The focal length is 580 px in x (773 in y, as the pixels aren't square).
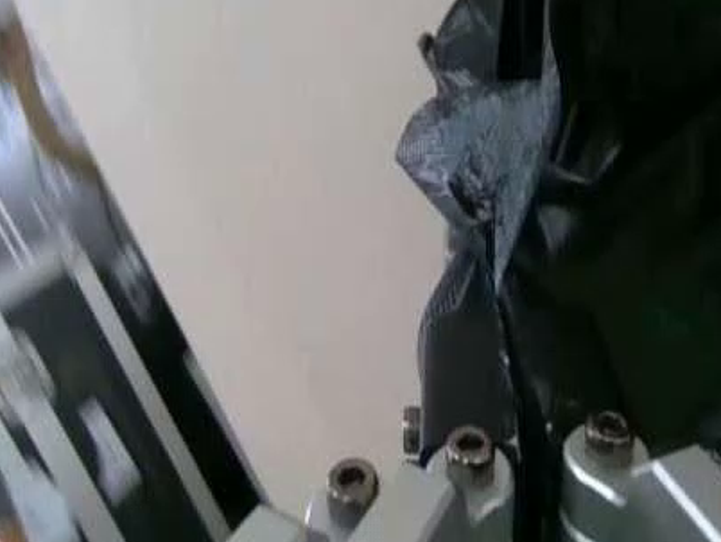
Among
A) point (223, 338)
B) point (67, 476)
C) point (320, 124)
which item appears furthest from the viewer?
point (67, 476)

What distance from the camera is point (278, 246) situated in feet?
1.65

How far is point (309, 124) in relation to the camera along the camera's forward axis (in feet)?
1.40

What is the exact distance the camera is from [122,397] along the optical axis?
1.10 metres

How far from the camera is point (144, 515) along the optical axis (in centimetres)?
106.5

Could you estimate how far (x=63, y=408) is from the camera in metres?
1.07

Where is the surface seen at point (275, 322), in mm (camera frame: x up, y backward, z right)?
(-35, -547, -76)

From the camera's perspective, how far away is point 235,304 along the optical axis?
1.916 ft

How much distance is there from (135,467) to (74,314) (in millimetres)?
232

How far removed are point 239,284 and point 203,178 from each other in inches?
3.09

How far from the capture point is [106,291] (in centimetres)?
114.6

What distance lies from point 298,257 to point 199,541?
73.6 centimetres

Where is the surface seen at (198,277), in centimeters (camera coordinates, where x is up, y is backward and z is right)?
(-0.5, -61.5, -16.1)

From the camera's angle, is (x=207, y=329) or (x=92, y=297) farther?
(x=92, y=297)

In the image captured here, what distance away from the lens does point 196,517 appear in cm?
108.6

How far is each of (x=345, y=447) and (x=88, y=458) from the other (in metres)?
0.70

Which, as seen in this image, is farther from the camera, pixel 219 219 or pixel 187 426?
pixel 187 426

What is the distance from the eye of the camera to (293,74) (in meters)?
0.42

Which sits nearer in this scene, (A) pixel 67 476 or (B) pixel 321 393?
(B) pixel 321 393

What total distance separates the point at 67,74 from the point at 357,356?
0.39 meters

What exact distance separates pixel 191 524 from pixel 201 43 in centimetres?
78.5

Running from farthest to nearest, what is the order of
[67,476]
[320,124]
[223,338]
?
[67,476], [223,338], [320,124]

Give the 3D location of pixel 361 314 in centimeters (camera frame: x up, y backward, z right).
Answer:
(-2.6, -46.0, 0.2)
